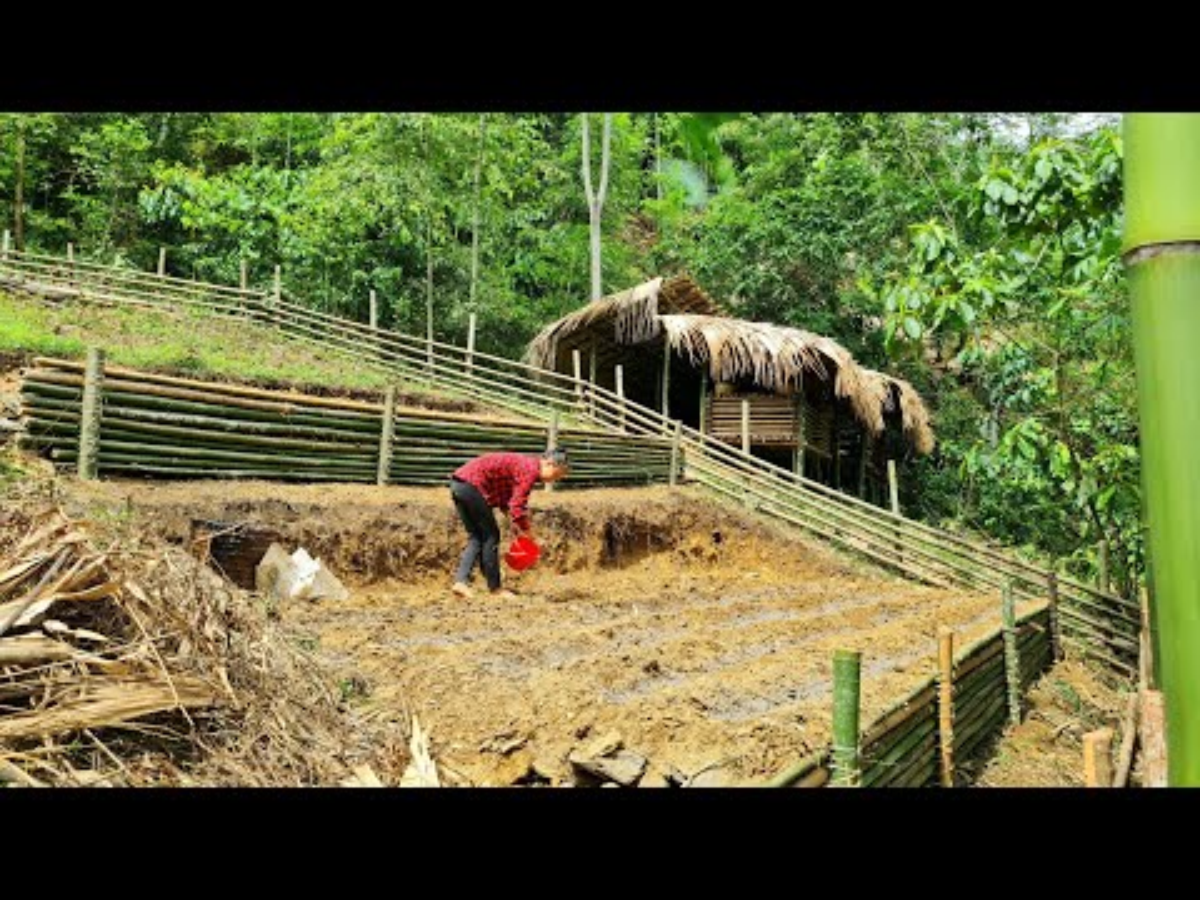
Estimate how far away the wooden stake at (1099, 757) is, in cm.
397.3
